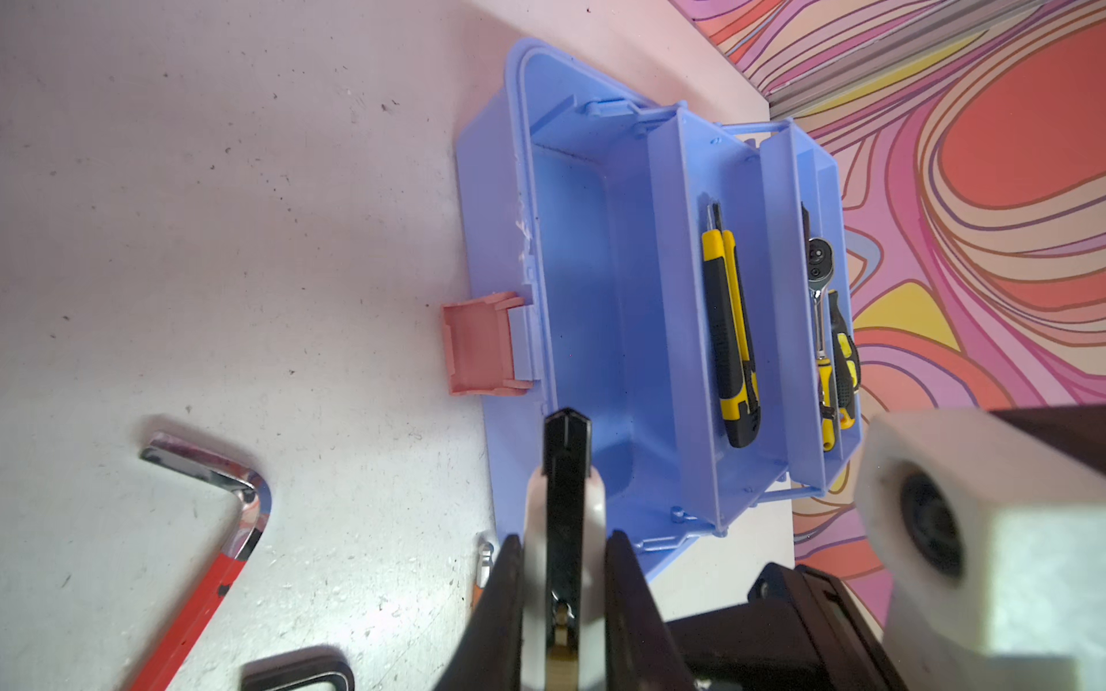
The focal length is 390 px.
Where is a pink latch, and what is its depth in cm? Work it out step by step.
Position in the image: (481, 344)
Edge pixels: (481, 298), (491, 395)
Size in pixels = √((491 - 481)² + (395 - 298)²) = 98 px
Physical size ≈ 4.8 cm
Distance = focal length × physical size / size in pixels = 390 × 4.8 / 98 = 19.1 cm
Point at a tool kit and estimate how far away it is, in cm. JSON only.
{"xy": [575, 269], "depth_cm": 29.0}
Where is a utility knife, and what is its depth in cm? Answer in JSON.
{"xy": [730, 334], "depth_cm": 26.5}
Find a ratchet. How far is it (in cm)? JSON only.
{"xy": [817, 264], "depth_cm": 28.2}
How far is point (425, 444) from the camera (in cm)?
21.3
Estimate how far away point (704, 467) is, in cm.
23.0
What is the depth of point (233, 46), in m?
0.166
